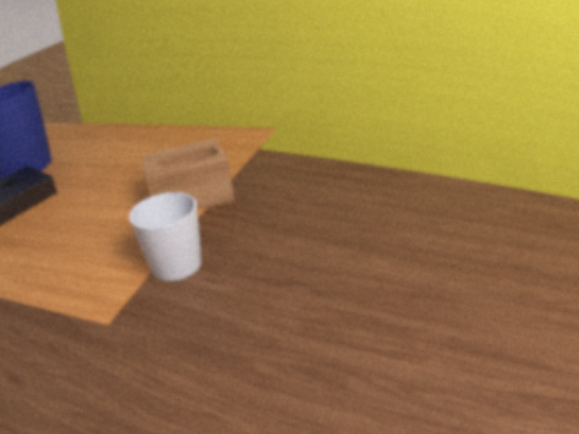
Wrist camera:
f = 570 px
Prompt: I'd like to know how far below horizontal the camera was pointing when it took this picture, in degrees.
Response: 31

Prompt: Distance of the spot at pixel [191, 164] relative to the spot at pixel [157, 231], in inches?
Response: 5.4

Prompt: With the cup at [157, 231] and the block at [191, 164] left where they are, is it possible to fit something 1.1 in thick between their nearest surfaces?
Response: Yes.

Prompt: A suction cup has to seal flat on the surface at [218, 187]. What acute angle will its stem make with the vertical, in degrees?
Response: 90

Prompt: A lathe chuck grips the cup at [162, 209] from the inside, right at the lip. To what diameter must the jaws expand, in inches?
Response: 2.3

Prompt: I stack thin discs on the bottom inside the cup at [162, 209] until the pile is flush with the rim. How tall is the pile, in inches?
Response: 2.1

